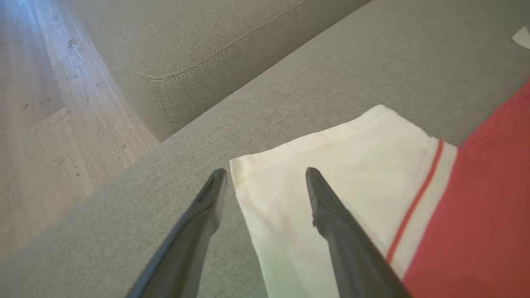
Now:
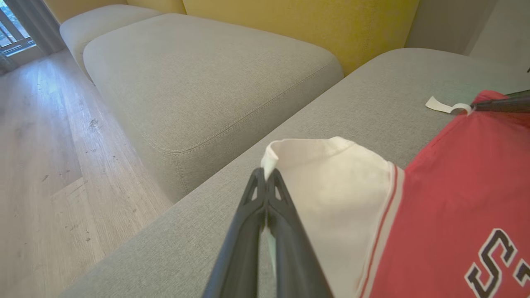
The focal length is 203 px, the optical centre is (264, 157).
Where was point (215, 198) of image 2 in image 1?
[204, 146]
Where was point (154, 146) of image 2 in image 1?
[128, 69]
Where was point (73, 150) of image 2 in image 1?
[52, 75]
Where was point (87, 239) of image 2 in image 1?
[77, 174]
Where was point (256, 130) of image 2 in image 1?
[263, 56]
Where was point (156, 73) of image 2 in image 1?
out of view
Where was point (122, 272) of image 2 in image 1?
[83, 235]
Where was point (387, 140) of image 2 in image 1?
[455, 80]
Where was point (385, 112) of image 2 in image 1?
[452, 39]
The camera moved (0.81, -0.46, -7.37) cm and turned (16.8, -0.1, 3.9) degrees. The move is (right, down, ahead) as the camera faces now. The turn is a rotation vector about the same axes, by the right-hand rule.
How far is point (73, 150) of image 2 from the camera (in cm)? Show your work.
Same point in image 1: (52, 75)
Lens distortion: too large to triangulate
Estimated depth: about 94.0 cm
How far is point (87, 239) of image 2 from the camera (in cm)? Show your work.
Same point in image 1: (77, 174)
Lens distortion: too large to triangulate
Estimated depth: about 62.9 cm
